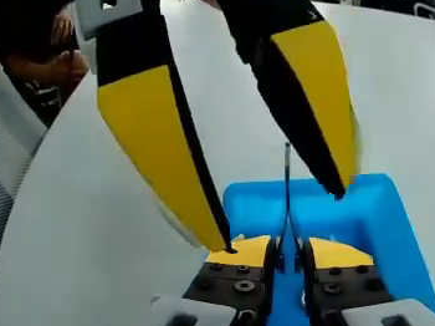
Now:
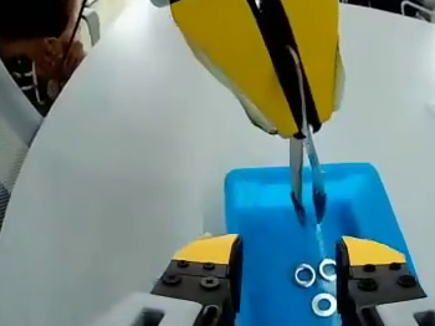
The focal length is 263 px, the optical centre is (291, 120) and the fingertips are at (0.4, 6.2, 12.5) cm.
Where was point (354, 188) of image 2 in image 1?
[369, 201]
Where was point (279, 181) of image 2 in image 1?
[281, 194]
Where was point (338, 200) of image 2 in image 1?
[352, 215]
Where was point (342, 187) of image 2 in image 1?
[356, 200]
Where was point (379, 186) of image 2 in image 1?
[396, 198]
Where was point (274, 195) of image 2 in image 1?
[278, 209]
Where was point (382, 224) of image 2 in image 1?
[398, 240]
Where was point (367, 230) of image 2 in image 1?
[381, 246]
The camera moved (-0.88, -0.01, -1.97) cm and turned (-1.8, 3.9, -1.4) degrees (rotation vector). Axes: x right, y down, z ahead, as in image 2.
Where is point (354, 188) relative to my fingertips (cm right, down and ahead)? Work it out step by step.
Match in image 1: (369, 201)
Lens distortion: small
Corrected for the turn = (369, 201) rotated by (1.8, -3.9, 1.4) degrees = (347, 192)
Parallax in x = 347 - 354 = -7 px, too small to triangulate
Depth by eye ≈ 22.2 cm
Right of the camera ≈ 5.6 cm
Down from the camera ≈ 6.0 cm
From the fingertips = (right, down, depth) - fingertips = (5.6, 6.0, 22.2) - (0.4, 6.2, 12.5) = (5.2, -0.2, 9.7) cm
Between the fingers? no
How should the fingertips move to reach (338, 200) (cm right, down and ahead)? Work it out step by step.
Match in image 1: (352, 215)
Lens distortion: small
Corrected for the turn = (352, 215) rotated by (1.8, -3.9, 1.4) degrees = (331, 206)
Parallax in x = 331 - 338 = -7 px, too small to triangulate
Depth by eye ≈ 23.2 cm
Right of the camera ≈ 4.4 cm
Down from the camera ≈ 7.5 cm
From the fingertips = (right, down, depth) - fingertips = (4.4, 7.5, 23.2) - (0.4, 6.2, 12.5) = (4.0, 1.3, 10.7) cm
Between the fingers? no
